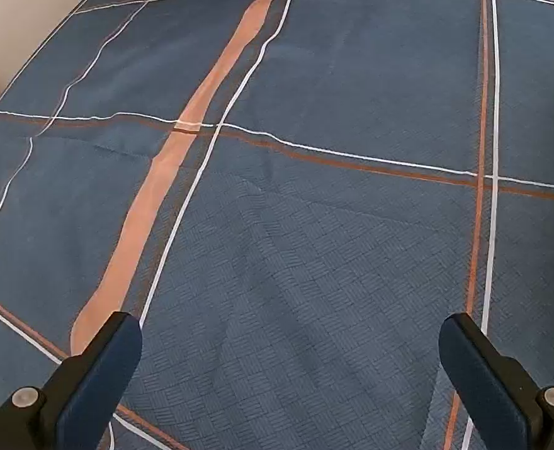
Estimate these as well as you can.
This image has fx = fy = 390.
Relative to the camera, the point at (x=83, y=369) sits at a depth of 0.079 m.
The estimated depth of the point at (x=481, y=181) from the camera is 0.216 m.
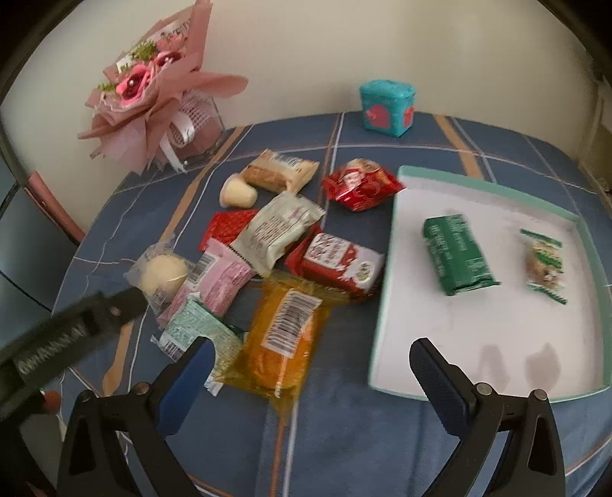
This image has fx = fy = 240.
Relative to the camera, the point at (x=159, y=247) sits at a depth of 0.234 m.
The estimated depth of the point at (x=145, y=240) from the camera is 0.309 m.
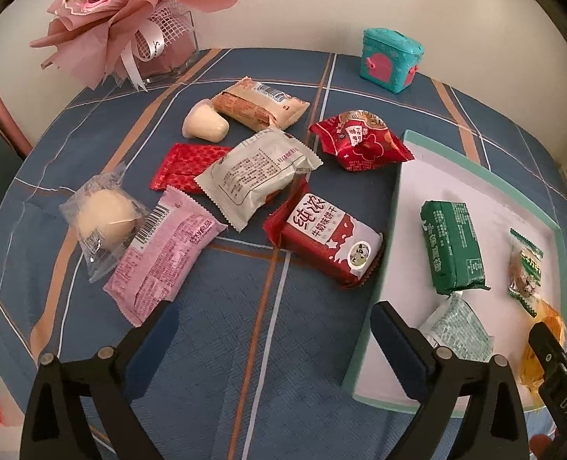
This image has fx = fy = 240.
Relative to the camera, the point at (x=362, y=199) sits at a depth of 0.194 m.
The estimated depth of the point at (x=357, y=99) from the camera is 0.257 m.
